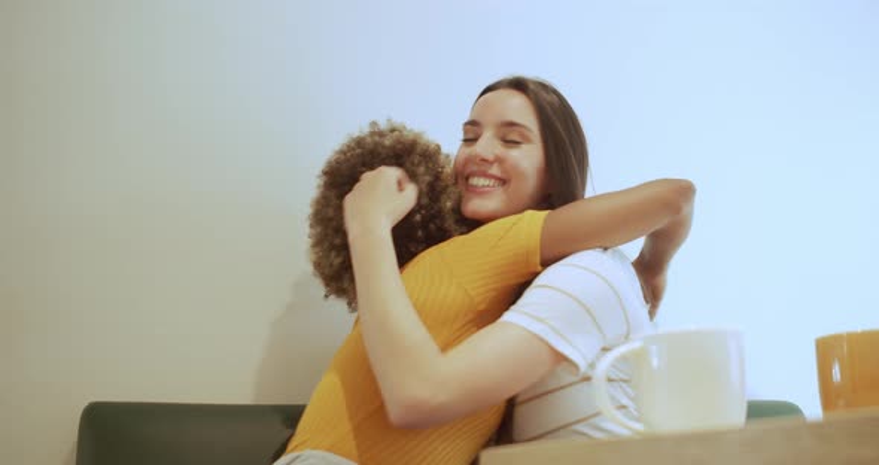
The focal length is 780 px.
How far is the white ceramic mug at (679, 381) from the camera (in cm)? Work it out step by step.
Edges: (592, 387), (745, 377)
Real span ≈ 11.4 cm
Span in pixels = √((745 − 592)² + (387 − 377)²) = 153 px
Depth = focal length × real span ÷ span in pixels = 780 × 11.4 ÷ 153 = 58.1 cm
